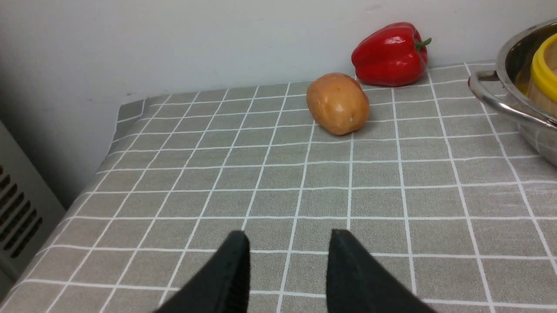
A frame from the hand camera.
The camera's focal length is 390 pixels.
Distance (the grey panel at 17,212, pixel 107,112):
8 in
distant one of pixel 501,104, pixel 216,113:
Pixel 216,113
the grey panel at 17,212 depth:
22 in
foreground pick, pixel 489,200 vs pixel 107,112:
Pixel 489,200
